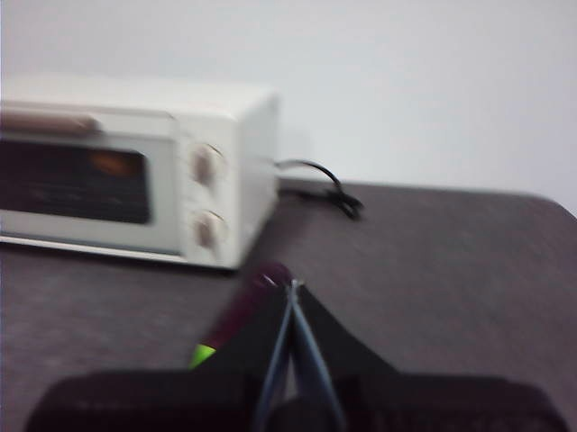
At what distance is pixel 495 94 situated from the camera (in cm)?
72.2

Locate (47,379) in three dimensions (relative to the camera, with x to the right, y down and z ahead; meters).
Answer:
(-0.211, 0.140, 0.345)

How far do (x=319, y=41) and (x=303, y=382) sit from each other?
0.707 m

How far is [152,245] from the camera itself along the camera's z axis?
471 mm

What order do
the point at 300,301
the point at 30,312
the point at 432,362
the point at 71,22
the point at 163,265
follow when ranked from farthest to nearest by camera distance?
1. the point at 71,22
2. the point at 163,265
3. the point at 30,312
4. the point at 432,362
5. the point at 300,301

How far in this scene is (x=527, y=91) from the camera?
714mm

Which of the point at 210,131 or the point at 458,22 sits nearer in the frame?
the point at 210,131

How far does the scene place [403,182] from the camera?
81.4cm

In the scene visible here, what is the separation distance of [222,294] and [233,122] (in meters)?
0.194

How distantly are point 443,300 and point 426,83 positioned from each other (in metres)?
0.427

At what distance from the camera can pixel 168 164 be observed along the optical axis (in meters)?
0.421

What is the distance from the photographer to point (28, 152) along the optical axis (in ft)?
1.465

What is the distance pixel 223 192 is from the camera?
42.5cm

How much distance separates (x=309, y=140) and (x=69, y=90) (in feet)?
1.442

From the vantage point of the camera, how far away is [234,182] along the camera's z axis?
0.422 metres

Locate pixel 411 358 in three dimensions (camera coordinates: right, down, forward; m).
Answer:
(0.110, 0.137, 0.387)

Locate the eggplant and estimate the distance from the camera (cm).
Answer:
(236,317), 38.1 cm

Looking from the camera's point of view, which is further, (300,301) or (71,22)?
(71,22)
